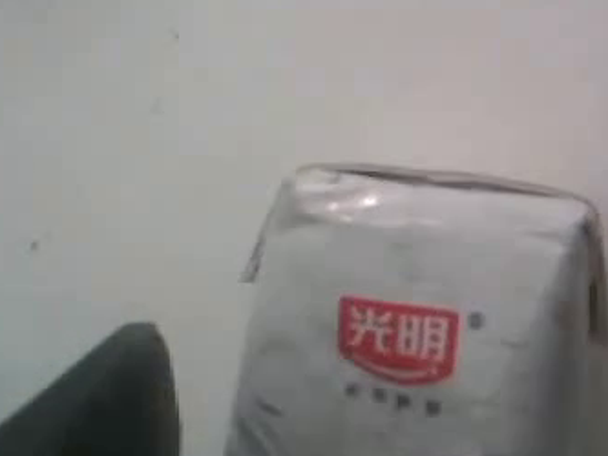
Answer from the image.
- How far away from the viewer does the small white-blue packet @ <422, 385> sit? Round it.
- 12 centimetres
